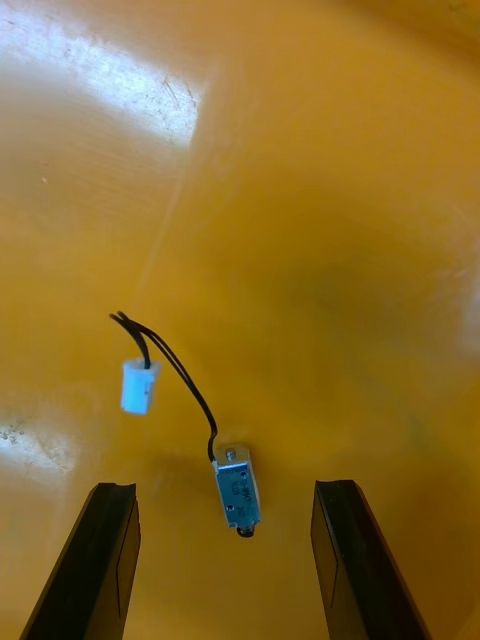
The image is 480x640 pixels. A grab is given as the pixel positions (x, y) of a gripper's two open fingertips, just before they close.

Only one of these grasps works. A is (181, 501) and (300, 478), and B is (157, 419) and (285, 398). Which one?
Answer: A

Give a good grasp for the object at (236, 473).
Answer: [[188, 497], [291, 473]]

